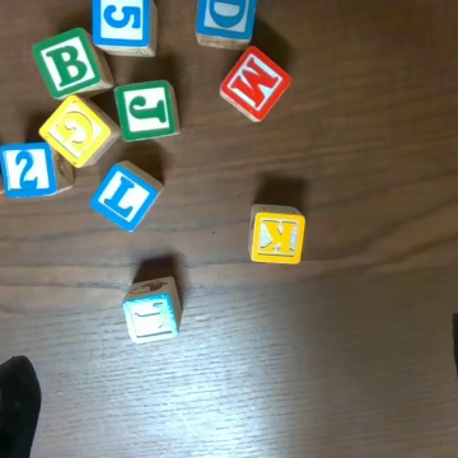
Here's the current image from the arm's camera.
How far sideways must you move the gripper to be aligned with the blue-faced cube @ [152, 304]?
For the blue-faced cube @ [152, 304]: 5.1 cm to the left.
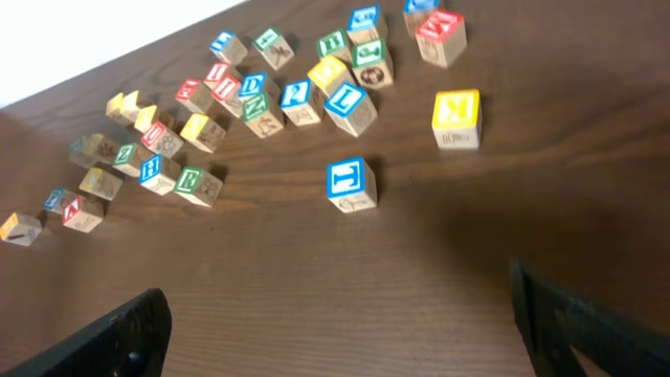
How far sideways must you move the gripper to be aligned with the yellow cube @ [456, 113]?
For the yellow cube @ [456, 113]: 8.7 cm to the right.
